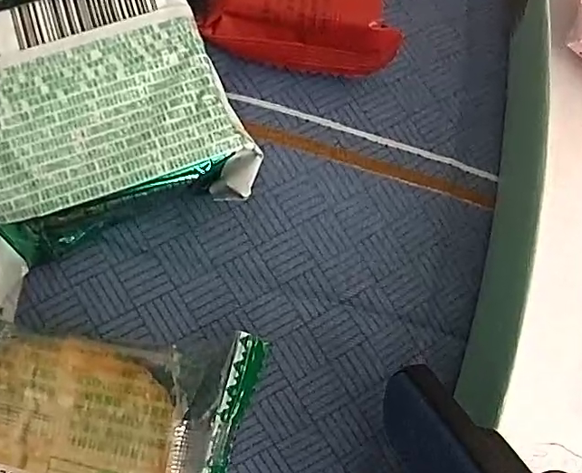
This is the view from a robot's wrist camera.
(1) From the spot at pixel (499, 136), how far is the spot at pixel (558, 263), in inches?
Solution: 1.6 inches
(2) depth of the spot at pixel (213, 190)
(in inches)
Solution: 5.1 inches
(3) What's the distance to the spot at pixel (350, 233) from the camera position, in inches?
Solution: 5.5 inches
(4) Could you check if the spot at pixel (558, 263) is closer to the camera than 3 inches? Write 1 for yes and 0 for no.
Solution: 0
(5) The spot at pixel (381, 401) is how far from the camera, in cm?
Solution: 13.3 centimetres
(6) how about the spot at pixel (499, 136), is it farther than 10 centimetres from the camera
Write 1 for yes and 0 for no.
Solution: 1
